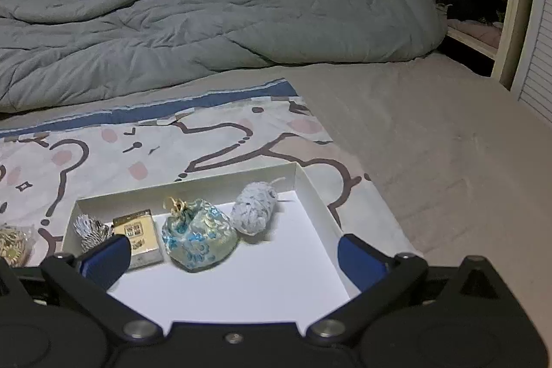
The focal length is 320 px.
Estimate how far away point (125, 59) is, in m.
0.767
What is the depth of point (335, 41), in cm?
85.2
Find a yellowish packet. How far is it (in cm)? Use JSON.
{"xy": [4, 244], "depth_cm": 34.0}
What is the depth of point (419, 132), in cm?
58.8
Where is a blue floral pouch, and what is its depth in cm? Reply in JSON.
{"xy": [198, 240], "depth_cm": 35.8}
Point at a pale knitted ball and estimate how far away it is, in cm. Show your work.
Position in the image: (256, 207)
Endpoints: (235, 201), (272, 214)
Size in the image = √((272 − 235)² + (214 − 201)²) = 39 px
Physical size ≈ 4.9 cm
Distance = focal length × physical size / size in the image = 320 × 4.9 / 39 = 40.2 cm
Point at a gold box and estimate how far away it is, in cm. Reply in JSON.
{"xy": [140, 238], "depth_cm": 36.8}
